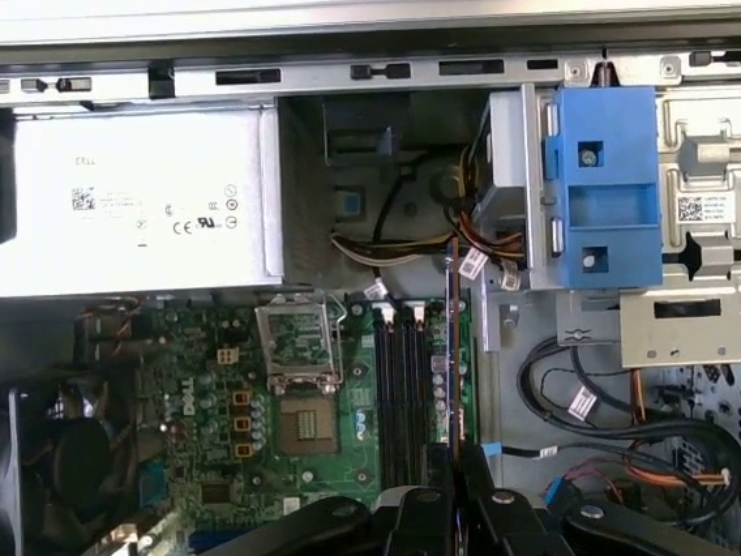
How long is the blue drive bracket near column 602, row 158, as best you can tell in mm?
81
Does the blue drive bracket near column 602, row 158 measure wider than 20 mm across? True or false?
true
